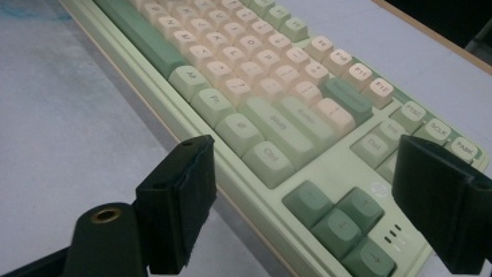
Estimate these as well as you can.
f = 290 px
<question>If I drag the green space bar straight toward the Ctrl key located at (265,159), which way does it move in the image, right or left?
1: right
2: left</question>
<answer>1</answer>
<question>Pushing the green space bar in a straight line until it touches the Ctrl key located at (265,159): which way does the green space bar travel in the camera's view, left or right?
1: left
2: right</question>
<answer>2</answer>
